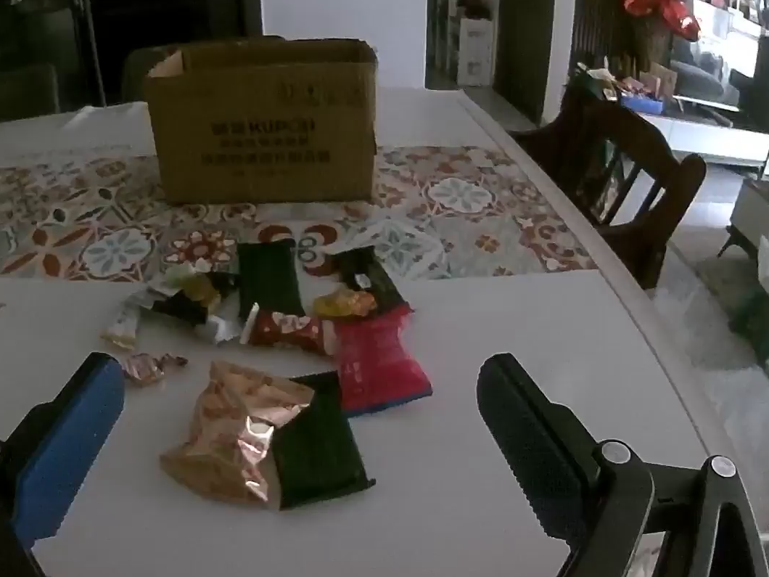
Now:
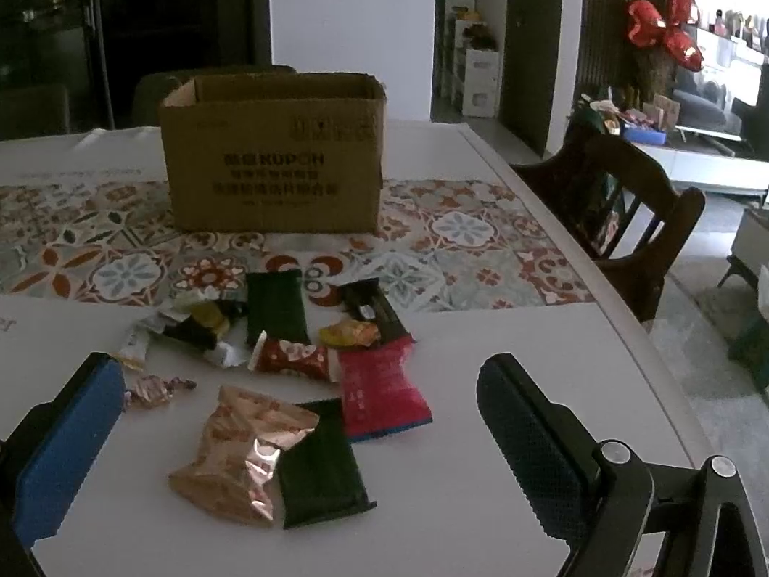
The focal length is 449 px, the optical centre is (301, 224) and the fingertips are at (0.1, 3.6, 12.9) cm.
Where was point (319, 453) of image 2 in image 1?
[315, 429]
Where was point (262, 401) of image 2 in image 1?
[255, 376]
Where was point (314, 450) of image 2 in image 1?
[310, 426]
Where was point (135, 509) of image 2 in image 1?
[127, 492]
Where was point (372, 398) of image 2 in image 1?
[369, 370]
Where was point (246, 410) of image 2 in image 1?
[238, 386]
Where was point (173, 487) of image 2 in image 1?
[165, 468]
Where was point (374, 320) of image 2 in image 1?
[370, 289]
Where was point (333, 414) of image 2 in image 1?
[329, 388]
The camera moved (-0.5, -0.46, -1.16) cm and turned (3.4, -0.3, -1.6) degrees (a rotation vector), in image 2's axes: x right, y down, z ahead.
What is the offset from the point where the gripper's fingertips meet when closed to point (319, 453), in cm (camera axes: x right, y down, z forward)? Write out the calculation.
In image 1: (315, 429)
Lens distortion: too large to triangulate
Depth by eye ≈ 24.2 cm
Right of the camera ≈ 1.1 cm
Down from the camera ≈ 13.6 cm
From the fingertips = (right, down, depth) - fingertips = (1.1, 13.6, 24.2) - (0.1, 3.6, 12.9) = (1.0, 10.0, 11.3) cm
Between the fingers? no
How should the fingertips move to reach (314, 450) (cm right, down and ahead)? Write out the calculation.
In image 1: (310, 426)
Lens distortion: too large to triangulate
Depth by eye ≈ 24.4 cm
Right of the camera ≈ 0.8 cm
Down from the camera ≈ 13.5 cm
From the fingertips = (right, down, depth) - fingertips = (0.8, 13.5, 24.4) - (0.1, 3.6, 12.9) = (0.7, 9.9, 11.5) cm
Between the fingers? no
